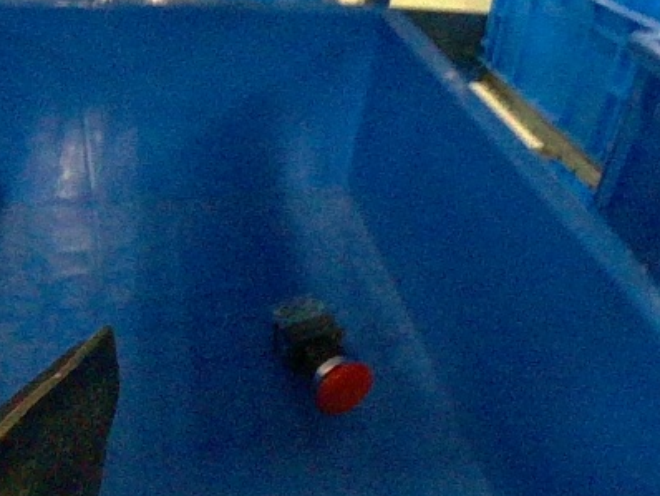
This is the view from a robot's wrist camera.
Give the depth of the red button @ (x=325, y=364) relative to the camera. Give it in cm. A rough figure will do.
40

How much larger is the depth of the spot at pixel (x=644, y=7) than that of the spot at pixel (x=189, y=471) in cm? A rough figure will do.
66

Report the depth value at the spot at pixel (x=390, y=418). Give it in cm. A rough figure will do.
42

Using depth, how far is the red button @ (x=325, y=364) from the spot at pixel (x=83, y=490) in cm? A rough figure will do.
31

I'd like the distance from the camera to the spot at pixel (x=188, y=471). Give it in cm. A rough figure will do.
38

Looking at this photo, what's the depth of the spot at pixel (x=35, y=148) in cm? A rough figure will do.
52

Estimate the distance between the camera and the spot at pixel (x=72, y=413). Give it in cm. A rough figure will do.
9

